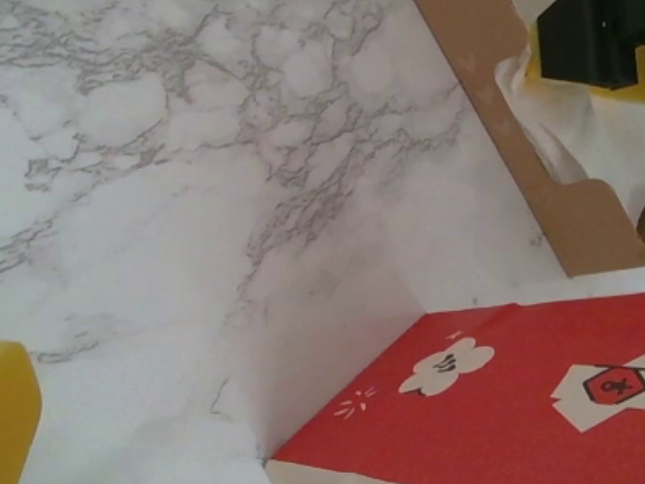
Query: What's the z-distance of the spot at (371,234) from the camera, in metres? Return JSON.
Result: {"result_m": 0.310}
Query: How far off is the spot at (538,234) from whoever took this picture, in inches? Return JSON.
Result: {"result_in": 15.2}
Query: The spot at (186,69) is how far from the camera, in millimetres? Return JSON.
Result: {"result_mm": 266}
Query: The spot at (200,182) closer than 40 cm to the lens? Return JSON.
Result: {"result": true}
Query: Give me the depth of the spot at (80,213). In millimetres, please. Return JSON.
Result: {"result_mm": 233}
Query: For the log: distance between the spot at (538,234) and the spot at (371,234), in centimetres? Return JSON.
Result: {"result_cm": 13.3}
